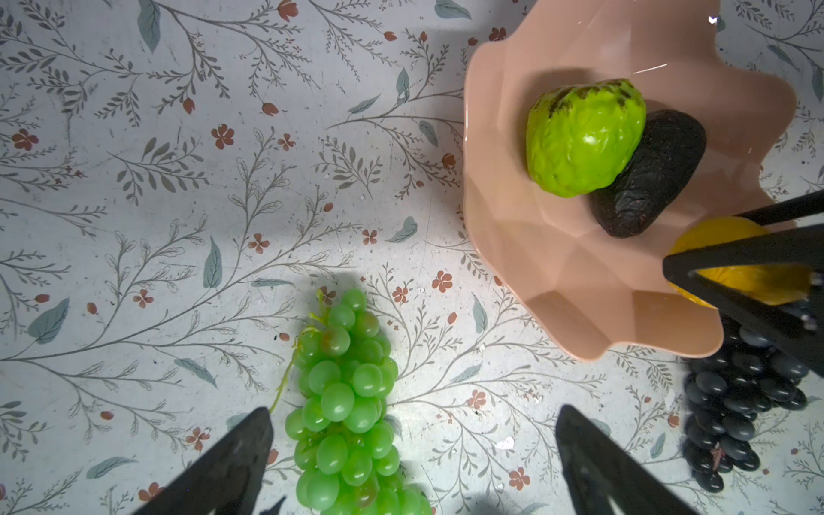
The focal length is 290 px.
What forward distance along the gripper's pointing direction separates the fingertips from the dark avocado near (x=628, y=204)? 0.142 m
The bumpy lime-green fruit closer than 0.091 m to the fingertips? no
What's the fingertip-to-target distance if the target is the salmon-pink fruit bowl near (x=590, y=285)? 0.197 m
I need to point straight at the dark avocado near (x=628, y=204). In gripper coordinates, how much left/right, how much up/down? 0.158 m right and 0.025 m up
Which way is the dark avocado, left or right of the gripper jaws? right
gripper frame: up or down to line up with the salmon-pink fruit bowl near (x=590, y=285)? down
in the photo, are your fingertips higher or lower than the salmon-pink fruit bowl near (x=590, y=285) lower
